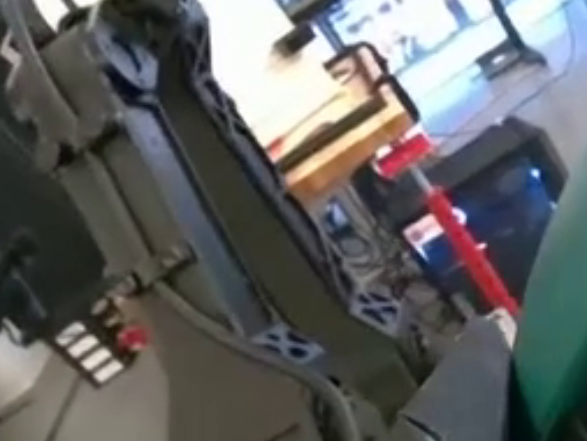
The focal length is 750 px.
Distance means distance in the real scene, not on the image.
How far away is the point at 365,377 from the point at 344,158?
1301mm

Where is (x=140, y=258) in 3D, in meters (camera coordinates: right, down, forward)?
(-0.059, 0.016, 0.326)

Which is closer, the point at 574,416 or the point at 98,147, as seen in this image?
the point at 574,416

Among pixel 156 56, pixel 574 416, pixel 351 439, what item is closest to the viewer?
pixel 574 416

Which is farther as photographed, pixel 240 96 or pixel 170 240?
pixel 240 96

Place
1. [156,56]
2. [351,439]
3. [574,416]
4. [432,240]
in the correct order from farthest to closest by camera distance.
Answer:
[432,240] → [156,56] → [351,439] → [574,416]

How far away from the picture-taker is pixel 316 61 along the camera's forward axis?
2137 mm

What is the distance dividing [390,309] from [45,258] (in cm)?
174.1

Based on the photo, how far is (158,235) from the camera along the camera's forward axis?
1.064 ft

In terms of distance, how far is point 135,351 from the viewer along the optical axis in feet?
6.529

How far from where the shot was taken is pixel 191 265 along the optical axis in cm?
32.1

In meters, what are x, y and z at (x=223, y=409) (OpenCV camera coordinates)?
(-0.026, 0.075, 0.311)

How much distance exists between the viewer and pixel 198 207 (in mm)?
343

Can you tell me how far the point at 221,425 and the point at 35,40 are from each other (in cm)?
19.9

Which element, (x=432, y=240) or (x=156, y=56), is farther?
(x=432, y=240)

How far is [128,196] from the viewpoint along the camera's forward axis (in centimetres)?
32.9

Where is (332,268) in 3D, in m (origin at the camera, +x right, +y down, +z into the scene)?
(0.024, 0.027, 0.429)

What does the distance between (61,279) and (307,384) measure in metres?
1.834

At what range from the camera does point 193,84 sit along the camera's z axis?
1.304 feet

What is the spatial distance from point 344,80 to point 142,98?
188.1cm

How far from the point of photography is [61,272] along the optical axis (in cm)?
204.6

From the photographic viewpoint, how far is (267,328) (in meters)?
0.326

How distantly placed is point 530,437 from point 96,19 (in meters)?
0.299
